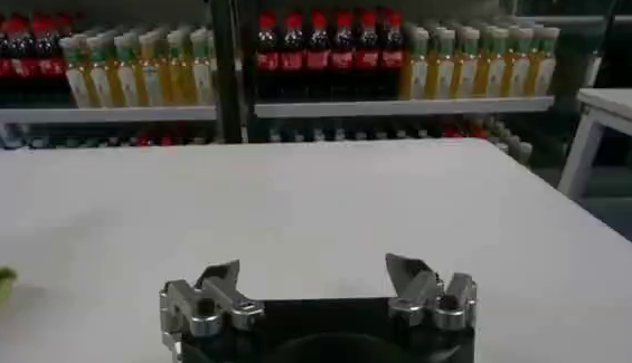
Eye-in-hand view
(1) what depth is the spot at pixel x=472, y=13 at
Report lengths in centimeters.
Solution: 133.2
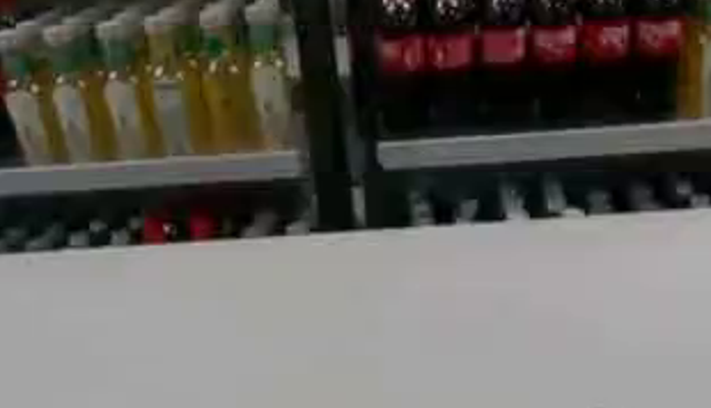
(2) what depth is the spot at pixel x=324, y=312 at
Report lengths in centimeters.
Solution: 48.0
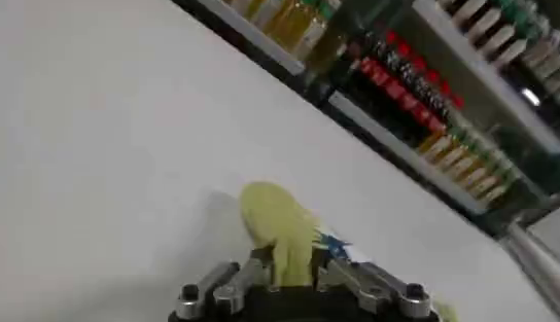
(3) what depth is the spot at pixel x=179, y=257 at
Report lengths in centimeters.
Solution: 19.1
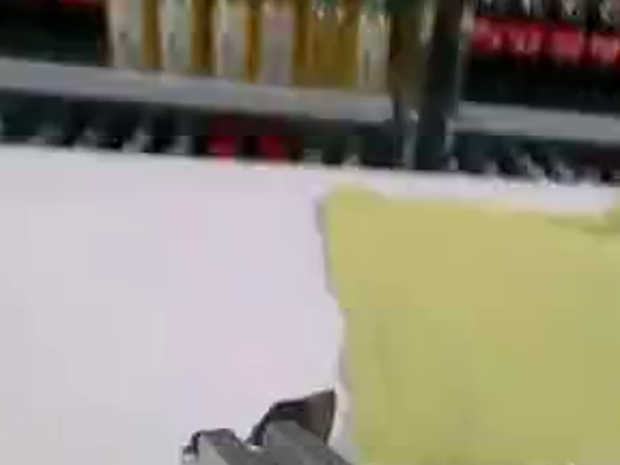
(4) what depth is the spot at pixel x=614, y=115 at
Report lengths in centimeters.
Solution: 117.8
